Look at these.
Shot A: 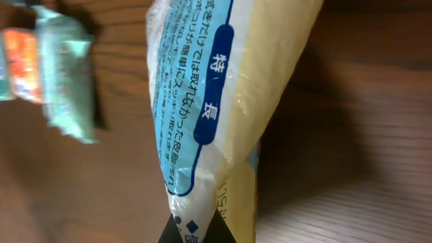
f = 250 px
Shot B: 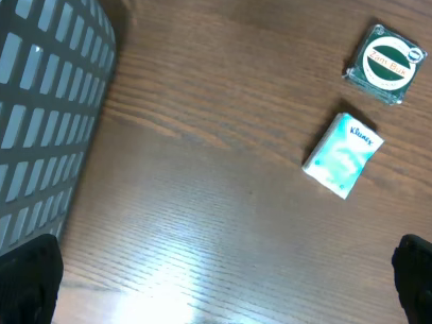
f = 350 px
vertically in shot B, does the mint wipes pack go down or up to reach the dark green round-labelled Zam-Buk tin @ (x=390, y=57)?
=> up
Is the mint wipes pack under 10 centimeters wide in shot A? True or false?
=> True.
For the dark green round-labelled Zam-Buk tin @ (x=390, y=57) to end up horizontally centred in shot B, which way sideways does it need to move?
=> left
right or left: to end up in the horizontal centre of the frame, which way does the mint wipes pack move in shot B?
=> left
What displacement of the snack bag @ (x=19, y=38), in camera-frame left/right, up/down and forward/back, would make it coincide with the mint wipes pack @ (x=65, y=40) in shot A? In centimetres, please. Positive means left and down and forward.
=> -6.6, 1.7, -3.9
